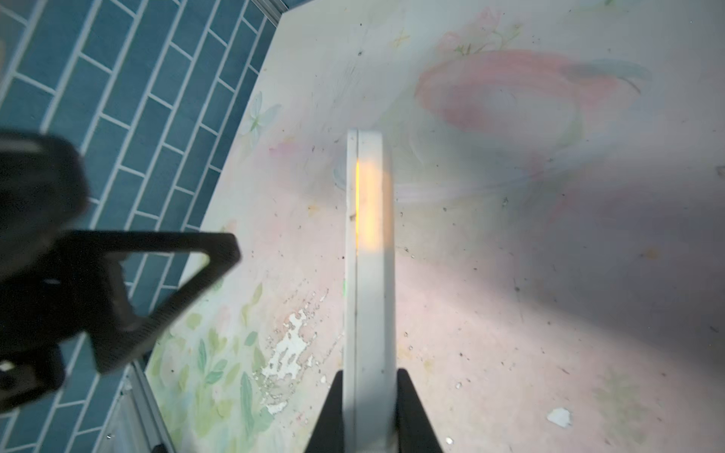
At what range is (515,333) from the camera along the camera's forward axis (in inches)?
7.01

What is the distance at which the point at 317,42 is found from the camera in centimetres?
41.2

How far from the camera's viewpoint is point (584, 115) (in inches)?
7.34

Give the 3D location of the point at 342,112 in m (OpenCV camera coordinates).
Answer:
(-0.034, -0.154, 0.336)

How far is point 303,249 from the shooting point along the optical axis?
0.316 meters

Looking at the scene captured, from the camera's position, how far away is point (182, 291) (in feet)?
0.397

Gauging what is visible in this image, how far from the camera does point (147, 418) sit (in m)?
0.434

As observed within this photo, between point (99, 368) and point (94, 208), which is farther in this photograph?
point (94, 208)

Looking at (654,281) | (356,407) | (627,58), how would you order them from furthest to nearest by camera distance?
(627,58), (654,281), (356,407)

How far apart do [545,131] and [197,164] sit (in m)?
0.583

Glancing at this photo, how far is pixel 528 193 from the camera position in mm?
194

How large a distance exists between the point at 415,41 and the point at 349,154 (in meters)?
0.289

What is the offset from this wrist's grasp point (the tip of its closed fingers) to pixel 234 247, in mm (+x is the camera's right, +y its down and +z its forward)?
(-67, -46, 34)

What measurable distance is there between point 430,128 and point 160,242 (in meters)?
0.234

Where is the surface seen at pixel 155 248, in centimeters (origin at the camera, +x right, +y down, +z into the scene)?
(-10.3, 0.5, 12.3)

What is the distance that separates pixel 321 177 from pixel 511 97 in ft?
0.717

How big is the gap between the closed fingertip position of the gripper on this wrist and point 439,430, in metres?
0.138

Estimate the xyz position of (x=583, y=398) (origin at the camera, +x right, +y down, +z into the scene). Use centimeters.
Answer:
(12.8, 9.0, 15.2)

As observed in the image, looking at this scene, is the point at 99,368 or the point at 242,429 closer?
the point at 99,368

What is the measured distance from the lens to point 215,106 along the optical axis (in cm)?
51.7

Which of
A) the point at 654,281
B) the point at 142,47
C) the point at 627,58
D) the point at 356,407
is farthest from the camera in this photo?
the point at 142,47

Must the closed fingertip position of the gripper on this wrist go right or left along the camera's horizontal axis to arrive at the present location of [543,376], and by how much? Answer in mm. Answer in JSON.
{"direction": "right", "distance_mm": 114}

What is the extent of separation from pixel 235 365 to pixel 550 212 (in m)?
0.386

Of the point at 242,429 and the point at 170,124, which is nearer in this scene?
the point at 242,429

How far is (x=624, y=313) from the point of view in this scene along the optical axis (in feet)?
0.497

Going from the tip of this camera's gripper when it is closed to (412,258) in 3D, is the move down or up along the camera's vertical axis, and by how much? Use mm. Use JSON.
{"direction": "up", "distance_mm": 32}

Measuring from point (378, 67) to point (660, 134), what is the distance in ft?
0.885
